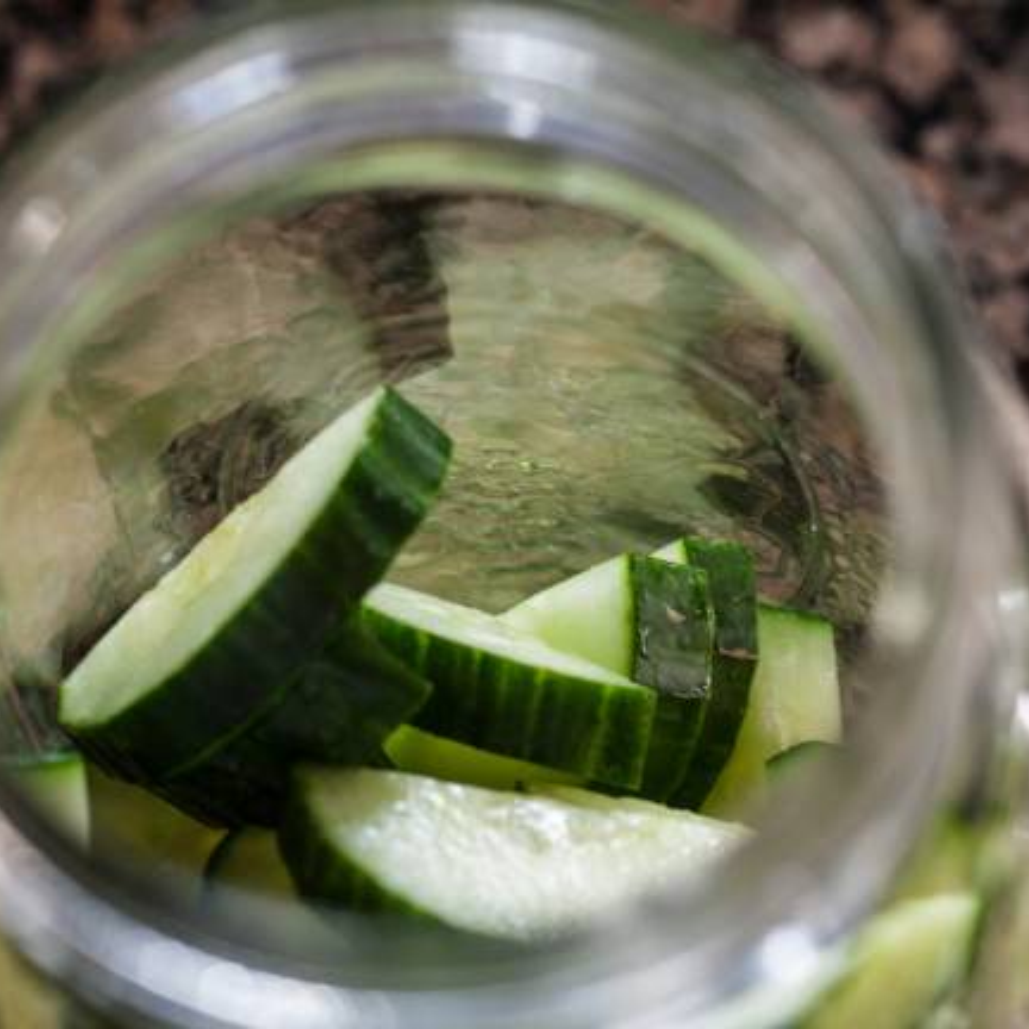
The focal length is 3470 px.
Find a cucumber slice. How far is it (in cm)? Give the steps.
Pixel: (484, 849)
Edges: (279, 839), (741, 839)
Size in the image = 741 − 279 = 462 px
Physical size ≈ 4.0 cm
Distance = focal length × physical size ÷ size in the image = 3470 × 4.0 ÷ 462 = 30.0 cm
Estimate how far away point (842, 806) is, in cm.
26.7
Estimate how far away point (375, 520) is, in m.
0.307
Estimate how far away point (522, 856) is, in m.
0.300
